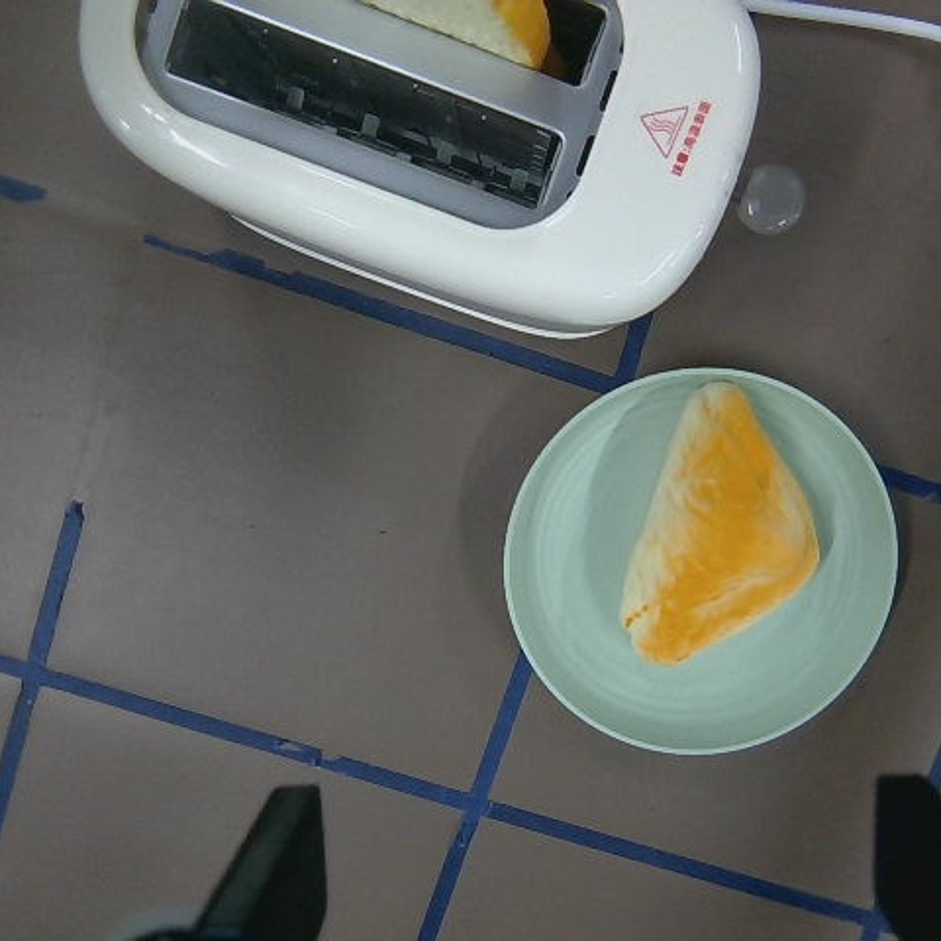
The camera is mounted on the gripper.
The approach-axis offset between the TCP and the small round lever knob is 17.5 cm.
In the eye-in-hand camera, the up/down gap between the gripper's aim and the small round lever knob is 14.0 cm up.
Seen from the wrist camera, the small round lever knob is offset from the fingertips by 7.5 cm to the right.
